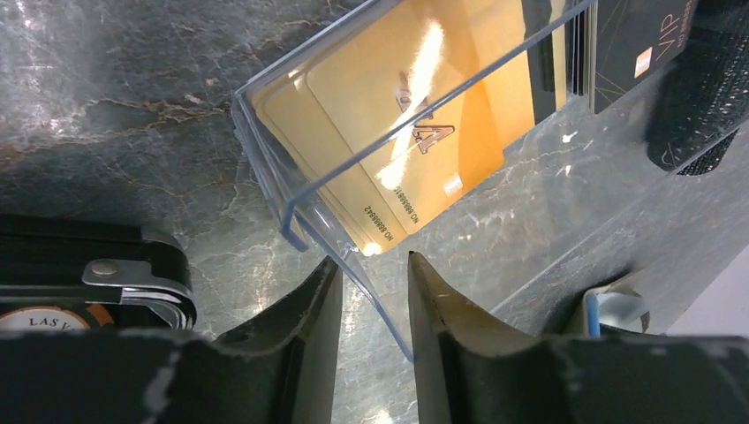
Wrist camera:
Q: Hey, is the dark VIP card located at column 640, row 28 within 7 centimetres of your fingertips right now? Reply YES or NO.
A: NO.
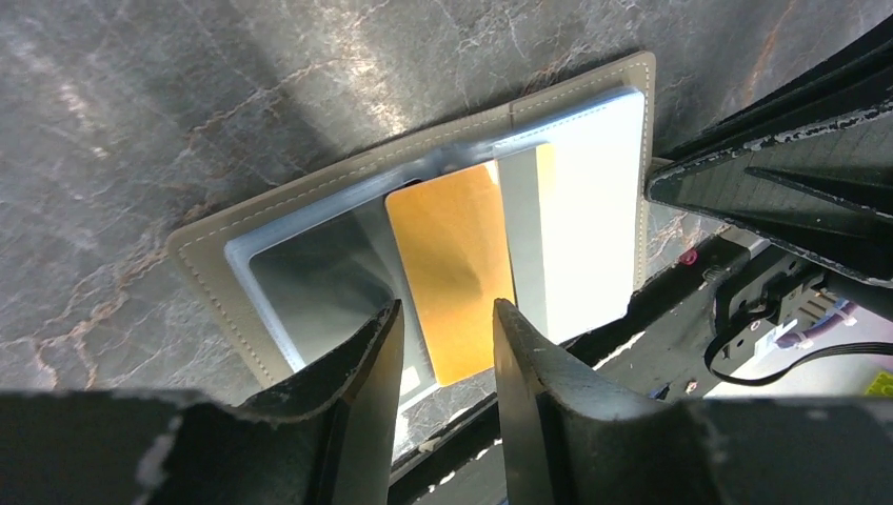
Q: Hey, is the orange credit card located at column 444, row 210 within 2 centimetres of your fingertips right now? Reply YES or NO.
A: NO.
